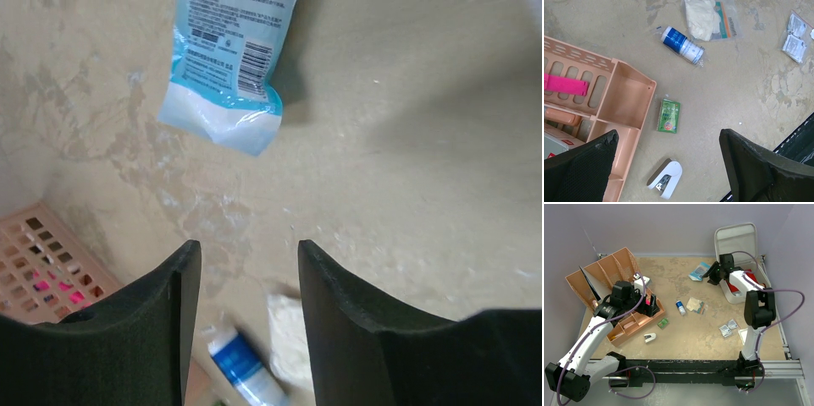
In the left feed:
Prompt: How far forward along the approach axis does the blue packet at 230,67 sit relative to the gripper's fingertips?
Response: 10.3 centimetres

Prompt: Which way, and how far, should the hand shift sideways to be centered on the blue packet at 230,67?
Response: 1.1 centimetres left

